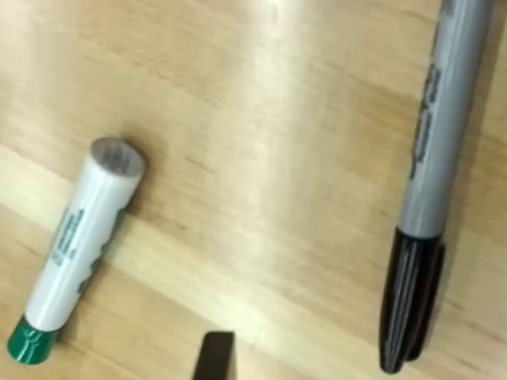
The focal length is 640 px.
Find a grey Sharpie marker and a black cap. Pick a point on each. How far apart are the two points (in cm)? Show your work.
Grey Sharpie marker: at (434, 165), depth ≈ 15.8 cm
Black cap: at (418, 252), depth ≈ 17.0 cm
Gap in the image plane ≈ 2.1 cm
Depth gap = 17.0 − 15.8 = 1.2 cm
Total distance = √(gap in the image plane² + depth gap²) = √(2.1² + 1.2²) = 2.4 cm
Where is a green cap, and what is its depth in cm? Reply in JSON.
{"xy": [29, 343], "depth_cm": 26.3}
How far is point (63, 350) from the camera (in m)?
0.281
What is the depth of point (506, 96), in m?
0.154
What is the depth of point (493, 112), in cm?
15.7
